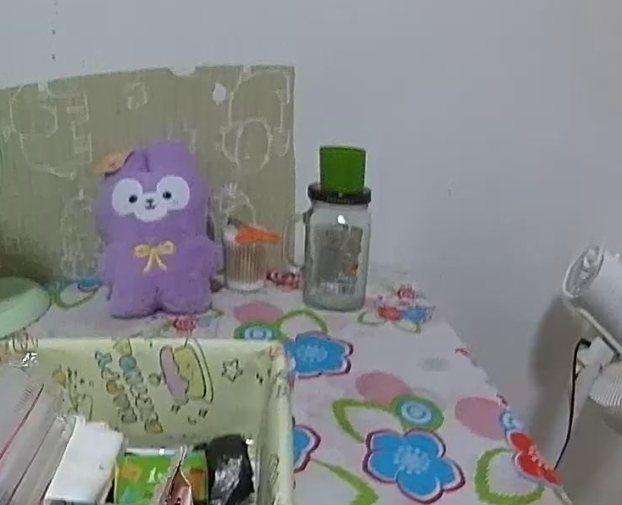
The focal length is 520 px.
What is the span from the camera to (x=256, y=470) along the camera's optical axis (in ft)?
1.003

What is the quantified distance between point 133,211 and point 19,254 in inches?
8.64

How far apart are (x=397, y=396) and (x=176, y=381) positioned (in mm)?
214

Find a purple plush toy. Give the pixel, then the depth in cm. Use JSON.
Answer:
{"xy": [153, 235], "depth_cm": 56.2}

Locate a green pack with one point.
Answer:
(144, 476)

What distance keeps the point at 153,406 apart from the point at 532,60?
2.330 ft

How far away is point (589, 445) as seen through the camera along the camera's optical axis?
99.2 centimetres

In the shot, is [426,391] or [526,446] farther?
[426,391]

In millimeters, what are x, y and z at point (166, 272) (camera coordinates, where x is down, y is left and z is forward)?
(20, 157, 558)

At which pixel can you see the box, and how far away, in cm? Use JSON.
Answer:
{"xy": [277, 413], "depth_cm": 25.8}

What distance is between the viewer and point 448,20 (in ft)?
2.184

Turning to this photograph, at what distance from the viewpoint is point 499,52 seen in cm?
69.2

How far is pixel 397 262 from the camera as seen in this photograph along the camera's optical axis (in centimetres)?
76.1

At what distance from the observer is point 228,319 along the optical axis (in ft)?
1.868

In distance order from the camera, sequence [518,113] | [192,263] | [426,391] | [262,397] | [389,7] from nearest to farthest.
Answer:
[262,397] < [426,391] < [192,263] < [389,7] < [518,113]

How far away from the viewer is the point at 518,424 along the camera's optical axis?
1.400ft

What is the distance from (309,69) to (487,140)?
0.887 feet

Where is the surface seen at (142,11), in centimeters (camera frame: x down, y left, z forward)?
(-31.7, 18.4, 59.2)

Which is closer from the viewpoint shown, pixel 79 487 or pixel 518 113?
pixel 79 487

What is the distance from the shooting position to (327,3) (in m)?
0.634

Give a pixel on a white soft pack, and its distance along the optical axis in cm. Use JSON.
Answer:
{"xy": [85, 463], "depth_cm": 25.6}
